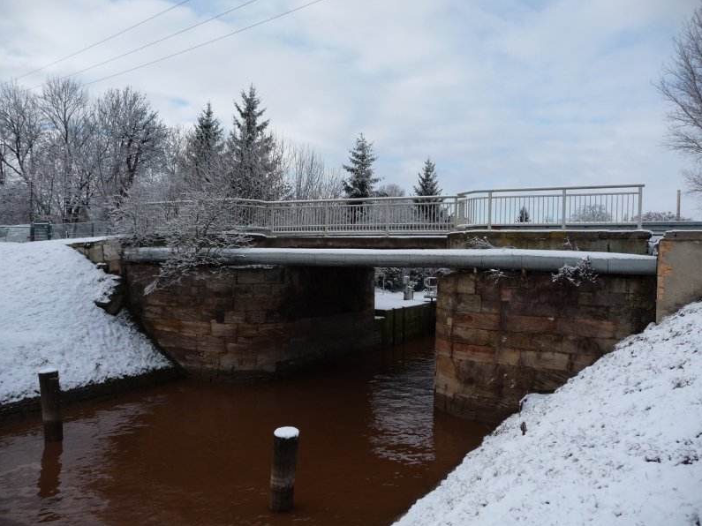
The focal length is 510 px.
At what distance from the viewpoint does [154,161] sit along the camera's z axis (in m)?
32.3

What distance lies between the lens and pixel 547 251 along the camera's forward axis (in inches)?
390

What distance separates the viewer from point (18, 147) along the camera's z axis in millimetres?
31846

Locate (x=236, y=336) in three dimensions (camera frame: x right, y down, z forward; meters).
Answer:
(-3.28, 2.11, 14.64)

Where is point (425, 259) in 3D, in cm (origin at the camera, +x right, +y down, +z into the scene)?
(159, -7, 1094)

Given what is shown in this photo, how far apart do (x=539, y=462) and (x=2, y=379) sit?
1152 cm

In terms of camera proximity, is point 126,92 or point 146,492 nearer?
point 146,492

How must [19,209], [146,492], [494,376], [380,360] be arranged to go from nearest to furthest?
[146,492] < [494,376] < [380,360] < [19,209]

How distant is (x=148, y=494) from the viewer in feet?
26.3

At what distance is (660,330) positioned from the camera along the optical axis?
8082 millimetres

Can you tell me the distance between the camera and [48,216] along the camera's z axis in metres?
30.5

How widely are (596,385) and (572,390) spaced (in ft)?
2.38

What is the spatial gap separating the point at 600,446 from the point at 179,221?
12.3 metres

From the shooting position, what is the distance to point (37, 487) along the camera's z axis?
823 cm

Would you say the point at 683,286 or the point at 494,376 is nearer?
the point at 683,286

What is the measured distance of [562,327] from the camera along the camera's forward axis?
9832 mm

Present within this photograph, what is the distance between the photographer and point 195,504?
7697mm

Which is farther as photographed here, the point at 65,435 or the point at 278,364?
the point at 278,364

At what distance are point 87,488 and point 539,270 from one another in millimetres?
8767

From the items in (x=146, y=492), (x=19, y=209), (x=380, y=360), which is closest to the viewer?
(x=146, y=492)

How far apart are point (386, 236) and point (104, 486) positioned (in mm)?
8018

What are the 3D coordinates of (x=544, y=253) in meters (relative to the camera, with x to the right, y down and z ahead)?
(3.70, -0.18, 9.80)

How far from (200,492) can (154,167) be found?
27705 millimetres
